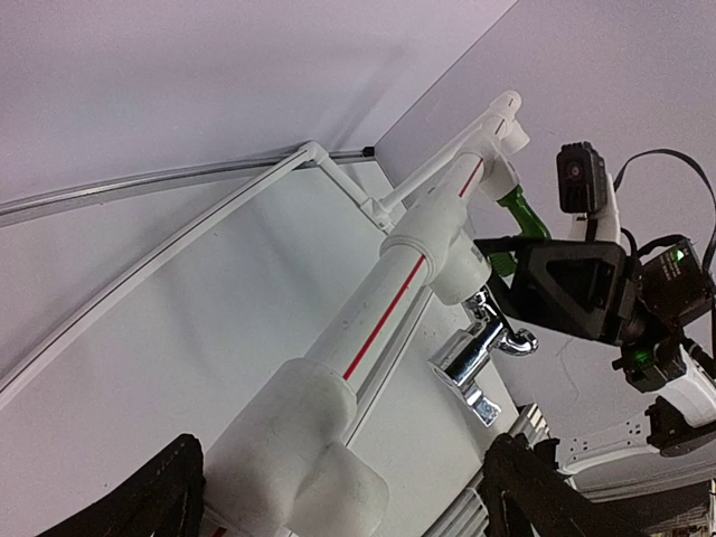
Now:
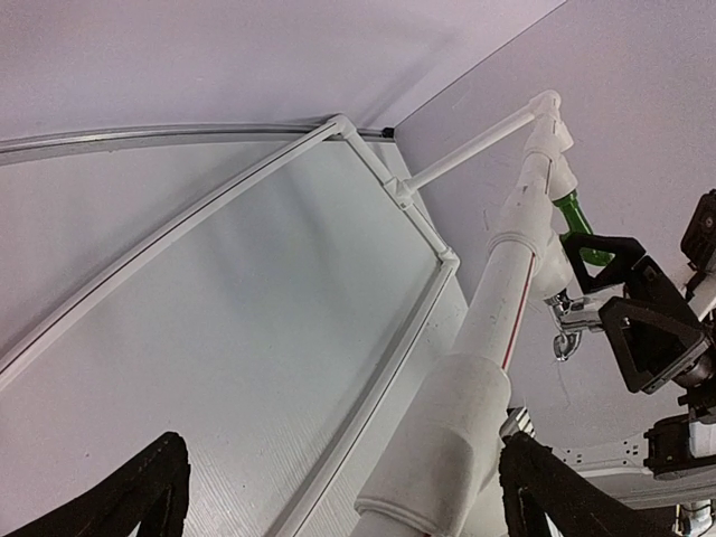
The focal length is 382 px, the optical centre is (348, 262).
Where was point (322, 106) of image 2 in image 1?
[293, 137]
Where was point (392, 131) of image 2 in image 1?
[372, 149]
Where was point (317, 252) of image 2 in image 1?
[300, 278]
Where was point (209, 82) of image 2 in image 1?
[179, 130]
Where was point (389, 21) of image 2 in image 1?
[341, 48]
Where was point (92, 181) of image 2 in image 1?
[82, 236]
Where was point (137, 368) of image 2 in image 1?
[138, 403]
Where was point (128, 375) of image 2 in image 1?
[131, 410]
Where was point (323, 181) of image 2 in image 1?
[301, 210]
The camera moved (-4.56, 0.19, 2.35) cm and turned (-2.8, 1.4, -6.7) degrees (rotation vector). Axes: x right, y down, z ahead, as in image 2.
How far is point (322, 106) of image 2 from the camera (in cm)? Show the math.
Same point in image 1: (293, 137)
Lens distortion: too large to triangulate
Depth by eye ≈ 67.4 cm
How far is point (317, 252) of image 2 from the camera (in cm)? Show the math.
Same point in image 1: (300, 278)
Lens distortion: small
Without the rotation = (300, 278) rotated by (2.8, -1.4, 6.7) degrees = (290, 253)
Disparity in x = 290 − 317 = -27 px
Pixels from centre = 290 − 348 = -58 px
Depth = (focal length × move right − pixels from centre × move ahead) ÷ disparity = (382 × (-4.56) − (-58) × 2.35) ÷ (-27) = (-1741.92 − (-136.3)) ÷ (-27) = -1605.62 ÷ (-27) = 59.5 cm
